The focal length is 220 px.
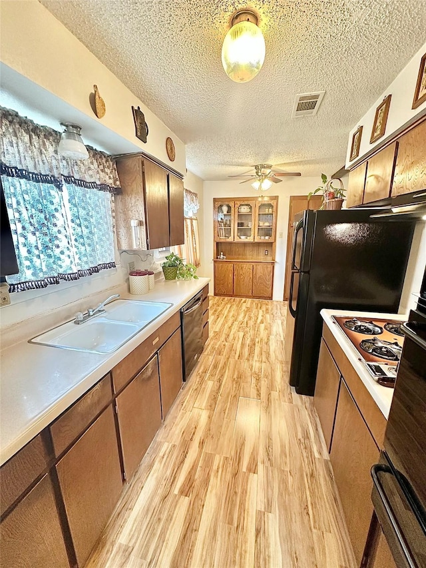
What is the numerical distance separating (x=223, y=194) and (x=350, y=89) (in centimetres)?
334

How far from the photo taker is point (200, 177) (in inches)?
173

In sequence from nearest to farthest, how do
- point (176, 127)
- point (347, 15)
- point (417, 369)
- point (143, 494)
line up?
point (417, 369)
point (347, 15)
point (143, 494)
point (176, 127)

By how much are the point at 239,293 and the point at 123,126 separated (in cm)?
390

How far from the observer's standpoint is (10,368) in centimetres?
100

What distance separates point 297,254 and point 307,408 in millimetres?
1406

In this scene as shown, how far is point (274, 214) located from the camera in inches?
180

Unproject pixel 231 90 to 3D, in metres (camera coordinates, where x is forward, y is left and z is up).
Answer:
(1.58, -0.13, 1.37)

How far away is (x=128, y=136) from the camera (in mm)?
1565

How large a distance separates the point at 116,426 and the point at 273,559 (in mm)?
961

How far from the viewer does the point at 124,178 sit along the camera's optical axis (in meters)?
1.88

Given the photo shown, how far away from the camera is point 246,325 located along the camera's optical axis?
11.8ft

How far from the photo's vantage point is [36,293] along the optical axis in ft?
4.39

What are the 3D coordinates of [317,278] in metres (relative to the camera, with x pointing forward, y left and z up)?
(1.83, -0.86, 0.04)

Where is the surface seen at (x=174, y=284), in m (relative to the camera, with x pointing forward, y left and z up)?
(2.52, 0.44, -0.01)

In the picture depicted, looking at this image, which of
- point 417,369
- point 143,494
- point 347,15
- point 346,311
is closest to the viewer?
point 417,369

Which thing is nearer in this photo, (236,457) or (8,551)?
(8,551)

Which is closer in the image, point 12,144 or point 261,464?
point 12,144

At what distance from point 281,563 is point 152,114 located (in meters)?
2.94

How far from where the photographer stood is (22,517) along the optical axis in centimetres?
71

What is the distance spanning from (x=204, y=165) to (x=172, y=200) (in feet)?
4.77

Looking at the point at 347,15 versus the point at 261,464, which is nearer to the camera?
the point at 347,15

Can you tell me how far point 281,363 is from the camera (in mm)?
2596
